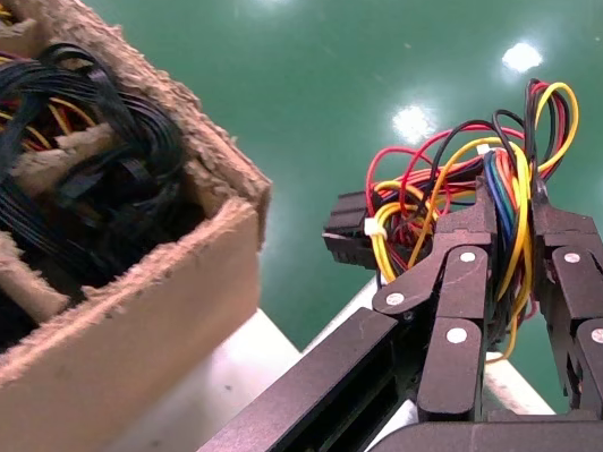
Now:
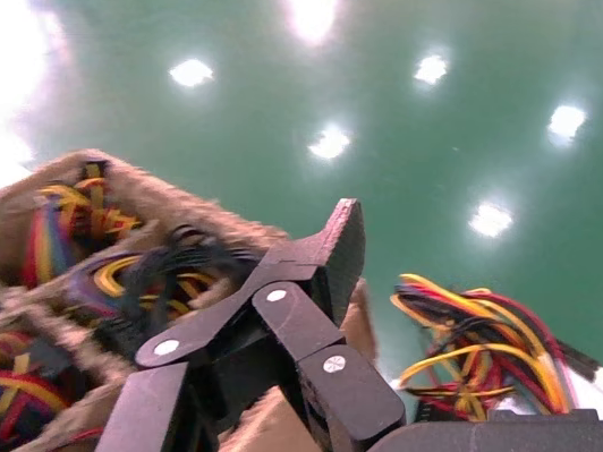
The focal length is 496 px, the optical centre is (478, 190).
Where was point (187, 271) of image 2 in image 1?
[63, 98]
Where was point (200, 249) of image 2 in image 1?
[84, 80]
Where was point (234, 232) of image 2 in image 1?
[133, 75]
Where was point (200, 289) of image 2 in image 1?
[73, 126]
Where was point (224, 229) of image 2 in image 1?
[123, 67]
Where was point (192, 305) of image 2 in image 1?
[58, 142]
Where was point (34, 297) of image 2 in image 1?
out of view
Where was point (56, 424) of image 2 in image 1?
out of view
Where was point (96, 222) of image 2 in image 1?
out of view
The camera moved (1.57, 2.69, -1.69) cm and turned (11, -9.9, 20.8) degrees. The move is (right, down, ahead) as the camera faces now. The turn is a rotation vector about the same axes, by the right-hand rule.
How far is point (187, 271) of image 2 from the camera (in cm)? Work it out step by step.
In image 1: (63, 98)
Lens distortion: small
Without the rotation = (63, 98) rotated by (-11, 9.9, -20.8) degrees = (198, 320)
Parallax in y = 320 - 271 = 49 px
Pixels from centre = 320 - 190 = 130 px
Depth = (focal length × move down - pixels from centre × move ahead) / parallax = (496 × 2.69 - 130 × (-1.69)) / 49 = (1334.24 - (-219.7)) / 49 = 1553.94 / 49 = 31.7 cm
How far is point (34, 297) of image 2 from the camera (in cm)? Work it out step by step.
In image 1: out of view, so can't triangulate
Depth ≈ 29.6 cm
